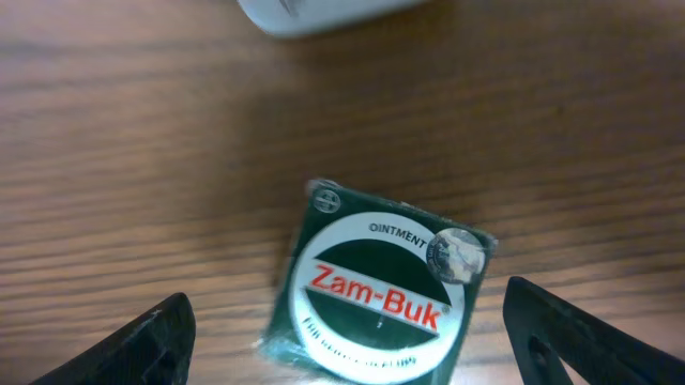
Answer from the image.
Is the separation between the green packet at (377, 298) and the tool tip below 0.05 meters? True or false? true
